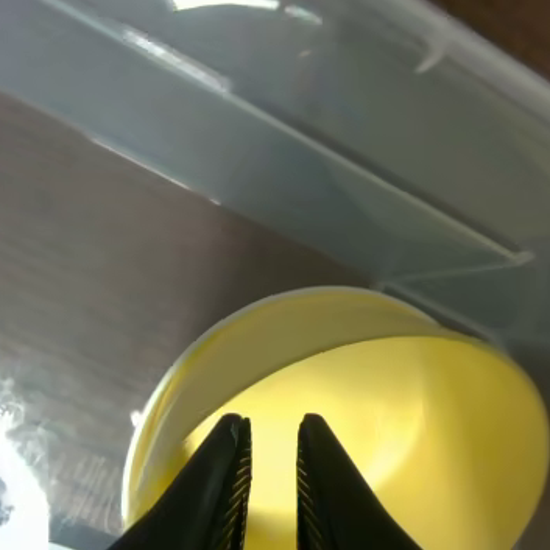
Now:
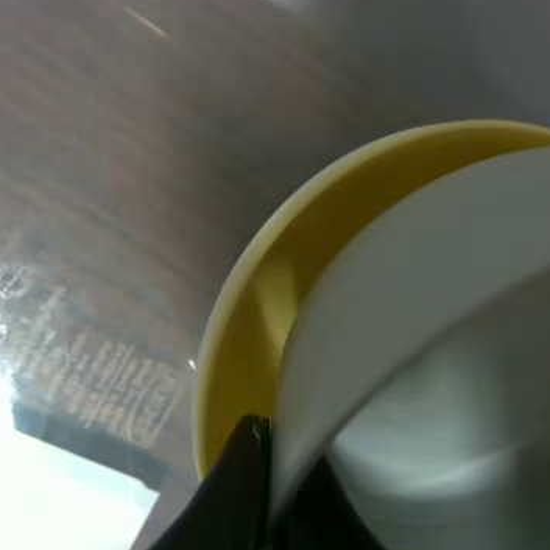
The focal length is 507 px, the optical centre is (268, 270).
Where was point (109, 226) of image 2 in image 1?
[81, 368]
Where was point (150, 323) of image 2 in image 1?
[117, 439]
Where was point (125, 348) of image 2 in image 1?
[98, 460]
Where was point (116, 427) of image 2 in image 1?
[94, 523]
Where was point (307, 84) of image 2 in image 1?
[228, 244]
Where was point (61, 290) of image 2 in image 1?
[45, 420]
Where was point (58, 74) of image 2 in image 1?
[37, 260]
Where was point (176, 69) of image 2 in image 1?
[125, 245]
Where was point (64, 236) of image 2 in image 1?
[47, 378]
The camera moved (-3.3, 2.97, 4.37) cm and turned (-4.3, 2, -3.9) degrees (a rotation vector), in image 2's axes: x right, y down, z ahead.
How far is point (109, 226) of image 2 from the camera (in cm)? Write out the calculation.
Same point in image 1: (81, 368)
Lens distortion: small
Without the rotation = (81, 368) rotated by (4.3, -2, 3.9) degrees = (58, 317)
Disparity in y = 317 − 226 = 91 px
Pixels from centre = 317 − 270 = 47 px
Depth = (focal length × move down − pixels from centre × move ahead) / disparity = (507 × 2.97 − 47 × 4.37) / 91 = (1505.79 − 205.39) / 91 = 1300.4 / 91 = 14.3 cm
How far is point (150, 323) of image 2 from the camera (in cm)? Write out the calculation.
Same point in image 1: (117, 439)
Lens distortion: small
Without the rotation = (117, 439) rotated by (4.3, -2, 3.9) degrees = (91, 388)
Disparity in y = 388 − 323 = 65 px
Pixels from centre = 388 − 270 = 118 px
Depth = (focal length × move down − pixels from centre × move ahead) / disparity = (507 × 2.97 − 118 × 4.37) / 65 = (1505.79 − 515.66) / 65 = 990.13 / 65 = 15.2 cm
